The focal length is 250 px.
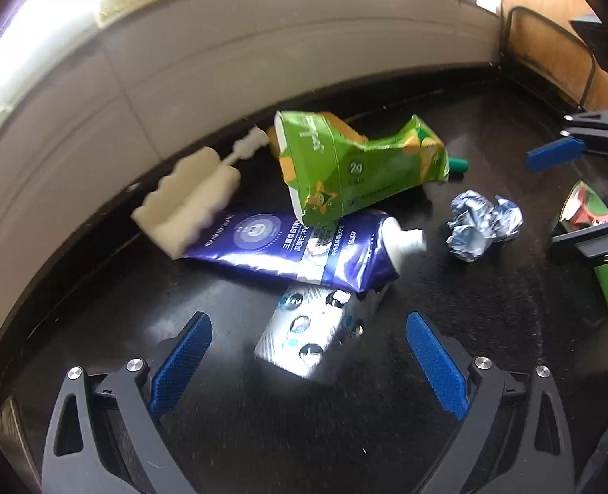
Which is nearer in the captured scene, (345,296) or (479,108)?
(345,296)

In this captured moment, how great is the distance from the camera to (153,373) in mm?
63

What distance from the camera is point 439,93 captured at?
27.8 centimetres

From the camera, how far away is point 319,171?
116 mm

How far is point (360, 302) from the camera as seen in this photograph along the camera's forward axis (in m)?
0.12

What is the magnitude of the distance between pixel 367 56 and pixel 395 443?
332 millimetres

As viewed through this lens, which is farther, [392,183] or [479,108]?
[479,108]

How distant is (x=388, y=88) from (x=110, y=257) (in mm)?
351

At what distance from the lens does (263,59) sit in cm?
16.0

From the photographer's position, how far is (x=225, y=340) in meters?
0.14

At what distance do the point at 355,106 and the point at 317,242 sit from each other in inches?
7.24

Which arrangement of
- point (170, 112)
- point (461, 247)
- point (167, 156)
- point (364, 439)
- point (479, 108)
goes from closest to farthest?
point (364, 439), point (461, 247), point (170, 112), point (167, 156), point (479, 108)

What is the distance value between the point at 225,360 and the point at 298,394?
0.05 metres

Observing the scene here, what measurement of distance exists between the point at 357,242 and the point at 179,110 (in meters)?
0.17

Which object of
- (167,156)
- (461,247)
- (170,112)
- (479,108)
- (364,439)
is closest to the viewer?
(364,439)

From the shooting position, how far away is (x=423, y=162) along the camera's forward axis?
14.4 centimetres

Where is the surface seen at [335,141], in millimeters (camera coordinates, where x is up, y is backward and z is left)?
(52, -112, -15)

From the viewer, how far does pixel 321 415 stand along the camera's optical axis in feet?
0.36

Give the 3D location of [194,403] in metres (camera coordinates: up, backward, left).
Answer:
(-0.095, -0.117, 0.067)

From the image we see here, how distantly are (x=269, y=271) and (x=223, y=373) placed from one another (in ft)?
0.22

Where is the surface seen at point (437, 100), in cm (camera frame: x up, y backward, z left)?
(20.6, -26.5, -18.7)

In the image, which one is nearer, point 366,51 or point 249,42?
point 249,42

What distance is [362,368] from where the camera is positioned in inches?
4.77
